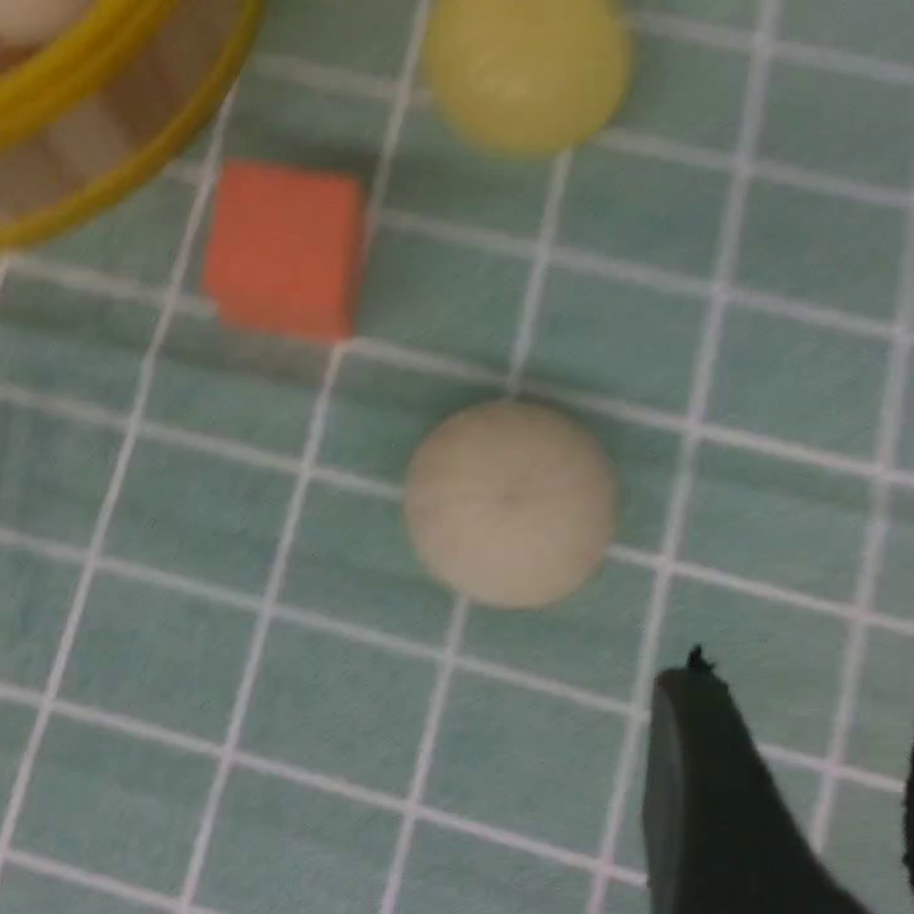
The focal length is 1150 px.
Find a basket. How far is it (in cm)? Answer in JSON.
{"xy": [22, 137], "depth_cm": 27.5}
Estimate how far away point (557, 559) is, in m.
0.269
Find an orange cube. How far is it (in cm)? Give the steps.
Position in the image: (287, 224)
Edge pixels: (273, 332), (296, 171)
Span in the image = sqrt((296 - 273)^2 + (332 - 171)^2) = 163 px
Real span: about 4.2 cm
Depth = focal length * real span / span in the image = 1150 * 4.2 / 163 = 29.6 cm
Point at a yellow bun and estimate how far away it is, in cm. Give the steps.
Position in the image: (529, 59)
Edge pixels: (427, 78), (630, 78)
Span in the image = 630 - 427 = 203 px
Real span: about 5.4 cm
Depth = focal length * real span / span in the image = 1150 * 5.4 / 203 = 30.6 cm
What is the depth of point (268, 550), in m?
0.306
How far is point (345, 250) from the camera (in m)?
0.289
